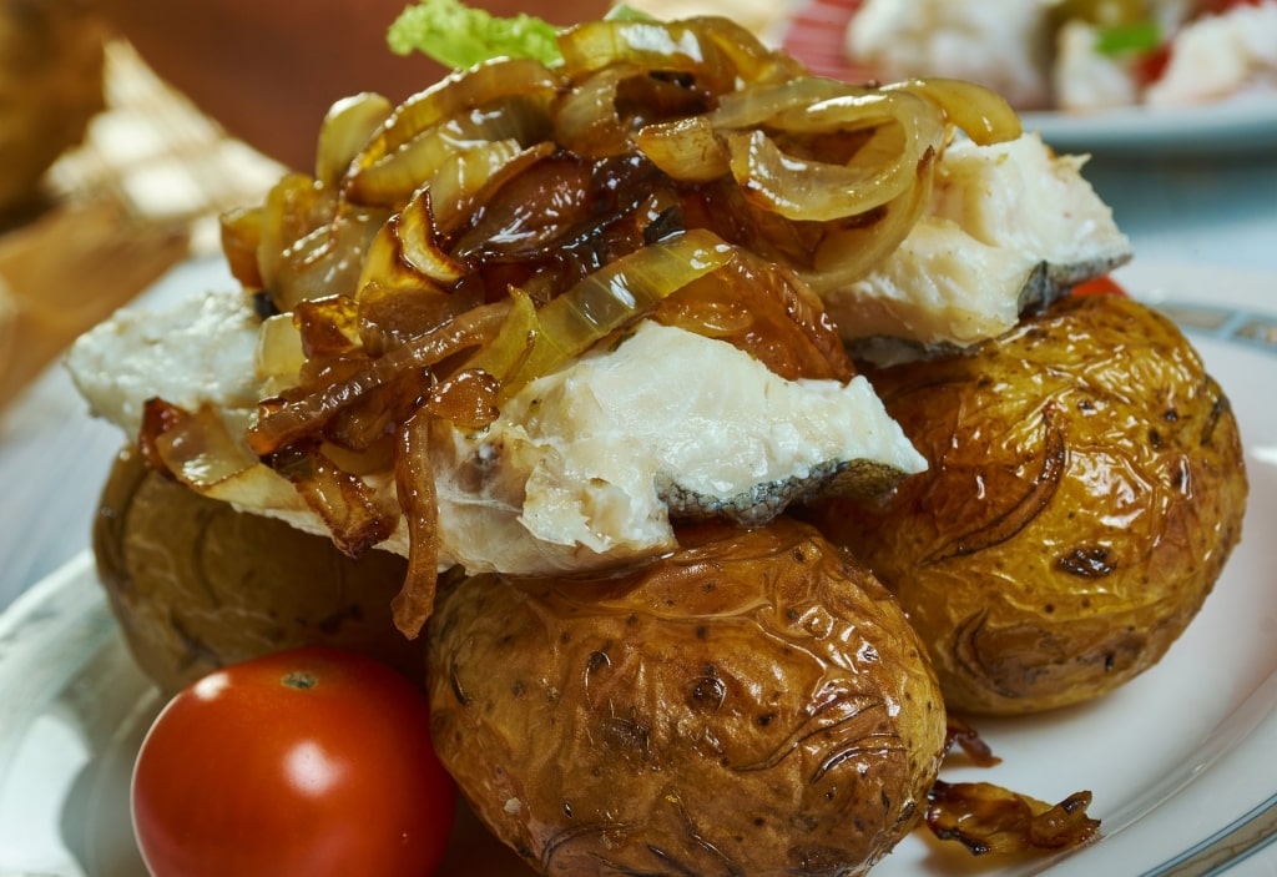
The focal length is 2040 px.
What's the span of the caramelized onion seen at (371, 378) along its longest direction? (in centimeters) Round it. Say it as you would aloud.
Four centimetres.
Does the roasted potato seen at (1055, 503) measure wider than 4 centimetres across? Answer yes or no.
Yes.
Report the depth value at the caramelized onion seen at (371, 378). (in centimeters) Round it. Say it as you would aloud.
Twenty-six centimetres.
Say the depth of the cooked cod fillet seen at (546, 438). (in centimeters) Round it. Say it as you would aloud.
Twenty-six centimetres.
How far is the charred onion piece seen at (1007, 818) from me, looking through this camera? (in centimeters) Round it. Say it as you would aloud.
Twenty-six centimetres.
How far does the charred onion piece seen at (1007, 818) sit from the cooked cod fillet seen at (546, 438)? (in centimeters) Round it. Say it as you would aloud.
Eight centimetres.
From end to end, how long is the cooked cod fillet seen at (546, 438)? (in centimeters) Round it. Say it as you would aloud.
Eleven centimetres.
